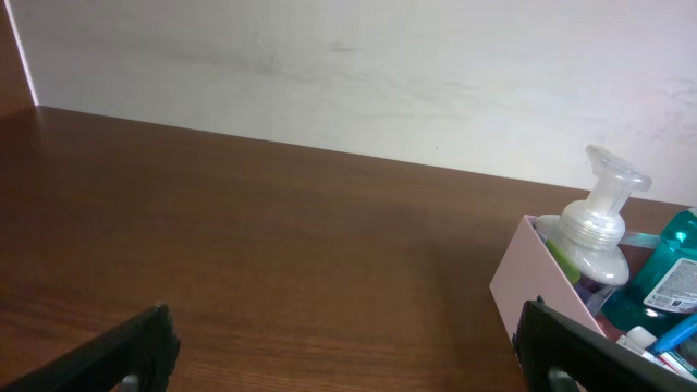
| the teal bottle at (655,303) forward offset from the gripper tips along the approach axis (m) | 0.175 |
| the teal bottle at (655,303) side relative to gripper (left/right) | right |
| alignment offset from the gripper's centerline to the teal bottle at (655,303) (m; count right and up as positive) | 0.280, -0.157 |
